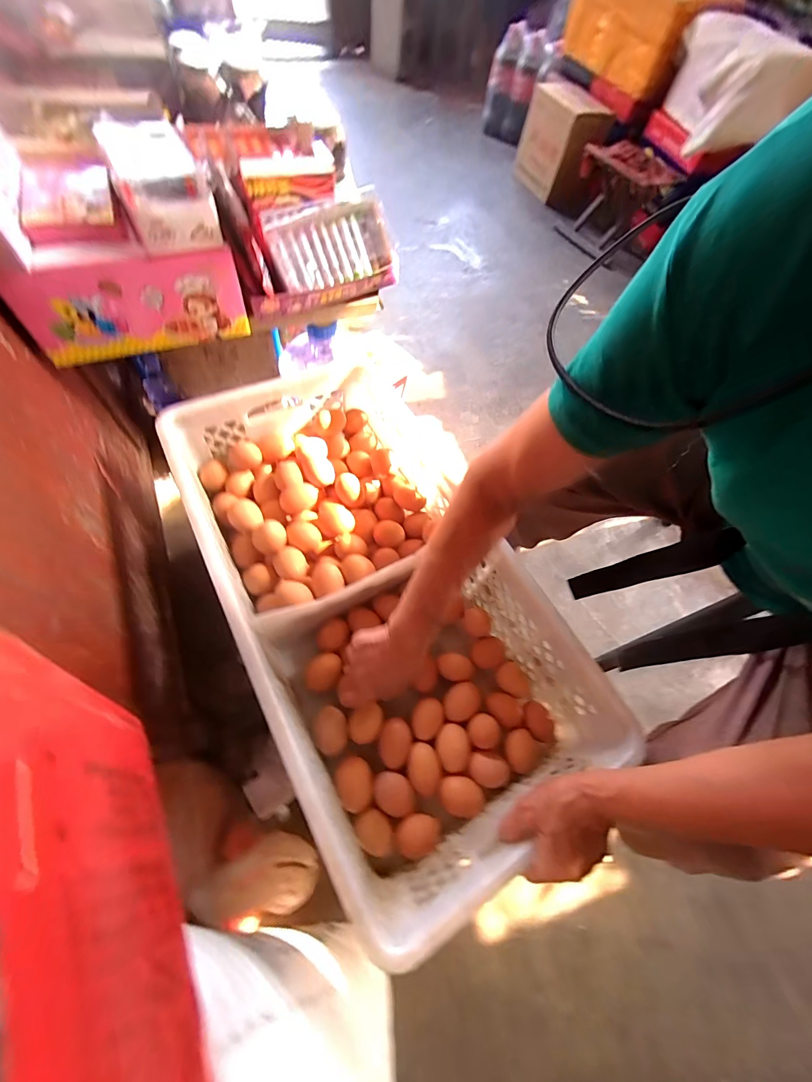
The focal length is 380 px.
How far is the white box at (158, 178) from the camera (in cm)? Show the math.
Edges: (136, 122), (185, 251)
Physical size ~ 15.3 cm
Apparent size = sqrt((185 - 136)**2 + (251 - 122)**2) = 138 px
Depth = focal length * physical size / apparent size = 380 * 15.3 / 138 = 42.1 cm
